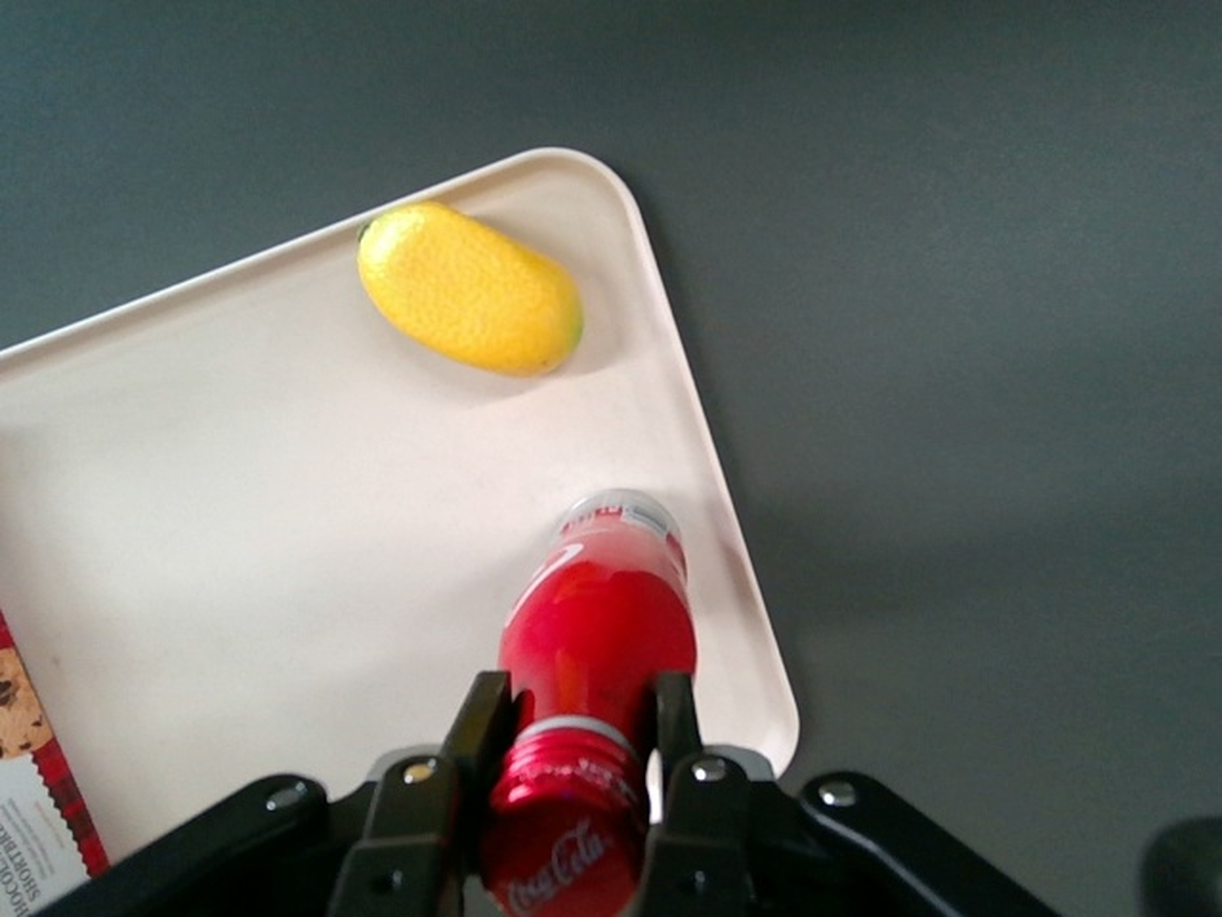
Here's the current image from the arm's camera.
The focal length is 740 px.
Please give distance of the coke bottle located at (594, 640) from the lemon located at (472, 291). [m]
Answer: Close to 0.138 m.
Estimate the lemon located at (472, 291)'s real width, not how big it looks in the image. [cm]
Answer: Close to 4.6 cm.
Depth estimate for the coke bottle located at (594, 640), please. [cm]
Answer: I'd say 15.2 cm.
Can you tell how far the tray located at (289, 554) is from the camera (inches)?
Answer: That's 12.1 in.
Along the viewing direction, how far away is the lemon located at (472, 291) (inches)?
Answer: It's roughly 9.6 in from the lens.
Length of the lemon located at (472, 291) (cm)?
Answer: 8.4 cm end to end.
